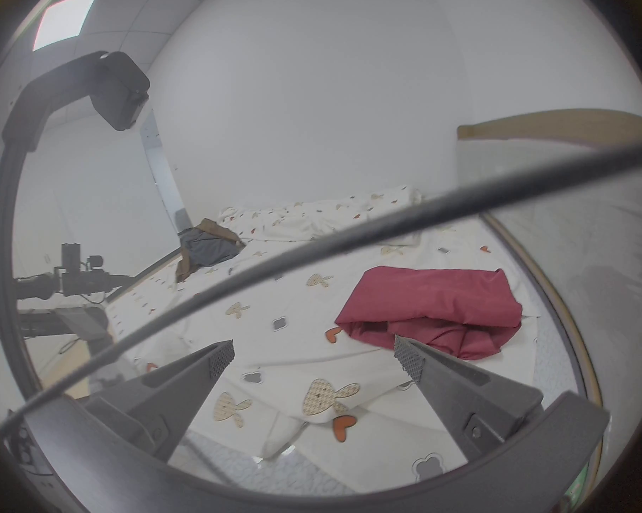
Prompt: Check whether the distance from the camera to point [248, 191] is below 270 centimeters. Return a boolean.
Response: true

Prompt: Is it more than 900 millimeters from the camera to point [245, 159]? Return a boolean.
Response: true

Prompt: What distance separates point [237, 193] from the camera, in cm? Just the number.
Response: 162.3

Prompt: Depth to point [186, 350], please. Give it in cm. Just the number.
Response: 39.4

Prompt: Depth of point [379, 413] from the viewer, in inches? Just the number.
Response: 8.1

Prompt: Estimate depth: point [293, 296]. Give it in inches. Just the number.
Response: 21.0

